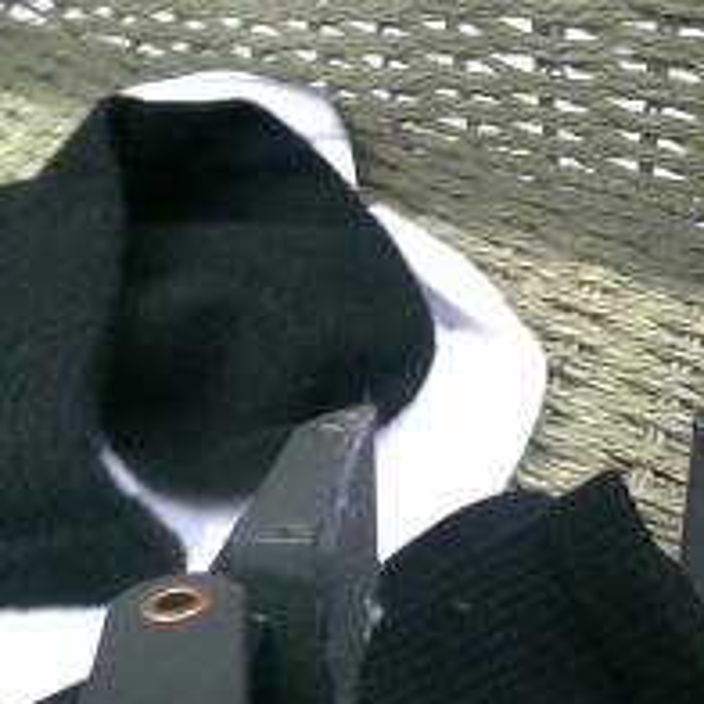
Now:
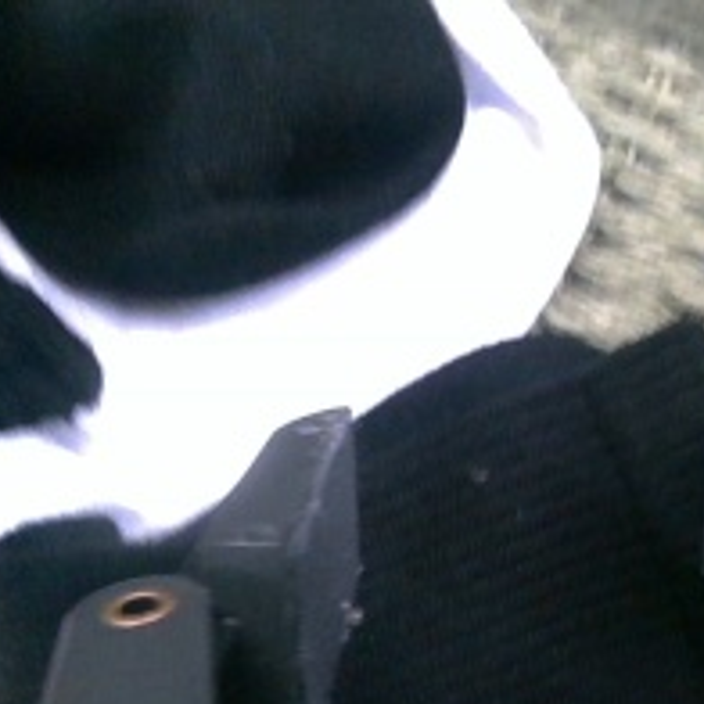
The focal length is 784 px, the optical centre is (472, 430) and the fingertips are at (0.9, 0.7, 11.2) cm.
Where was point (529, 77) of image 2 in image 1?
[487, 303]
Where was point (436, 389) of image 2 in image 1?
[429, 545]
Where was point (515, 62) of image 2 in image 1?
[475, 294]
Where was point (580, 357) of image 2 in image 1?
[537, 506]
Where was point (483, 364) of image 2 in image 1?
[464, 521]
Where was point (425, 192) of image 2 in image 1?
[414, 395]
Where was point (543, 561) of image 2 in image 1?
[520, 669]
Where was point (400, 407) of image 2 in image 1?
[403, 562]
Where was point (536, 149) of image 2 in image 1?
[497, 350]
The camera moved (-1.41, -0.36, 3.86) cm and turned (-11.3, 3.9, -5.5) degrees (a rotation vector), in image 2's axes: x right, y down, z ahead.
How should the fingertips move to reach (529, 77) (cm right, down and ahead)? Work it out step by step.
Match in image 1: (487, 303)
Lens distortion: small
With the camera's turn undone = (487, 303) rotated by (11.3, -3.9, 5.5) degrees = (453, 136)
Disparity in x = 453 − 529 = -76 px
Pixels from centre = 453 − 472 = -19 px
Depth = (focal length × move right − pixels from centre × move ahead) ÷ disparity = (784 × (-1.41) − (-19) × 3.86) ÷ (-76) = (-1105.44 − (-73.34)) ÷ (-76) = -1032.1 ÷ (-76) = 13.6 cm
Right of the camera = (x − centre x) × depth ÷ focal length = (529 − 472) × 13.6 ÷ 784 = 1.0 cm
Down from the camera = (y − centre y) × depth ÷ focal length = (77 − 430) × 13.6 ÷ 784 = -6.1 cm
Offset = (right, down, depth) − fingertips = (1.0, -6.1, 13.6) − (0.9, 0.7, 11.2) = (0.1, -6.8, 2.4) cm
Is that point where the fingertips would close? no
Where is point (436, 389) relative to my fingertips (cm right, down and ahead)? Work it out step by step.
Match in image 1: (429, 545)
Lens distortion: small
With the camera's turn undone = (429, 545) rotated by (11.3, -3.9, 5.5) degrees = (372, 383)
Disparity in x = 372 − 436 = -64 px
Pixels from centre = 372 − 472 = -100 px
Depth = (focal length × move right − pixels from centre × move ahead) ÷ disparity = (784 × (-1.41) − (-100) × 3.86) ÷ (-64) = (-1105.44 − (-386)) ÷ (-64) = -719.44 ÷ (-64) = 11.2 cm
Right of the camera = (x − centre x) × depth ÷ focal length = (436 − 472) × 11.2 ÷ 784 = -0.5 cm
Down from the camera = (y − centre y) × depth ÷ focal length = (389 − 430) × 11.2 ÷ 784 = -0.6 cm
Offset = (right, down, depth) − fingertips = (-0.5, -0.6, 11.2) − (0.9, 0.7, 11.2) = (-1.4, -1.3, 0.0) cm
Is that point where the fingertips would close? maybe
